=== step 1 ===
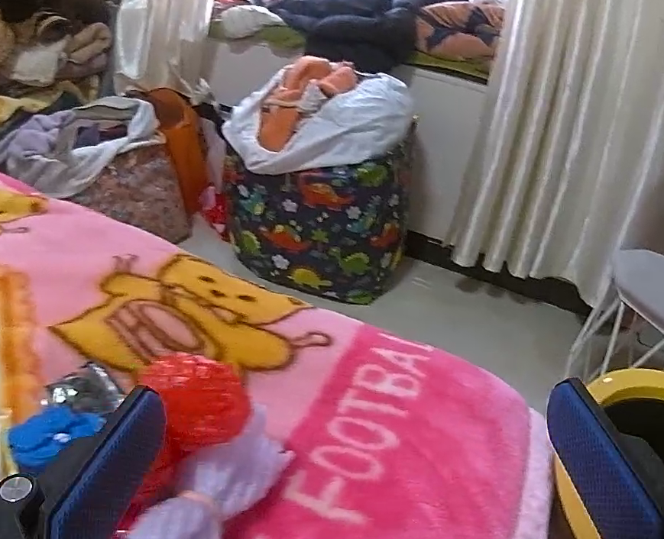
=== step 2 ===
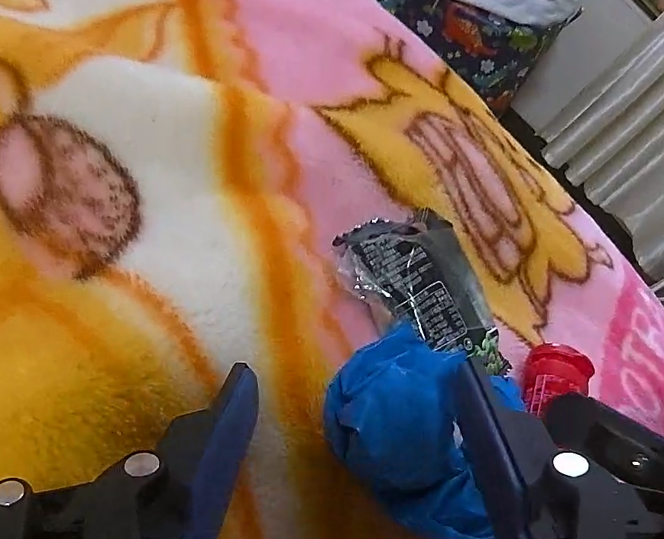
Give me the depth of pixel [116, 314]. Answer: 0.4 ft
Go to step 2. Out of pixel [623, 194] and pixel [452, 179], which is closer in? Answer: pixel [452, 179]
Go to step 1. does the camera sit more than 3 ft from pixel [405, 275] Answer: yes
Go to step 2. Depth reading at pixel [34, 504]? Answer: 0.2 ft
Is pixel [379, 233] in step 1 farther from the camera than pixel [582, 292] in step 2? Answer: yes
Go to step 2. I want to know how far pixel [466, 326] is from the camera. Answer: 0.5 ft
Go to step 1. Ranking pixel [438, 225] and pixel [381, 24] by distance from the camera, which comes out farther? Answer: pixel [438, 225]
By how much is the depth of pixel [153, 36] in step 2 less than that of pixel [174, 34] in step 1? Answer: 4.2 ft
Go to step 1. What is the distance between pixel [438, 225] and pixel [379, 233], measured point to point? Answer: 1.2 ft
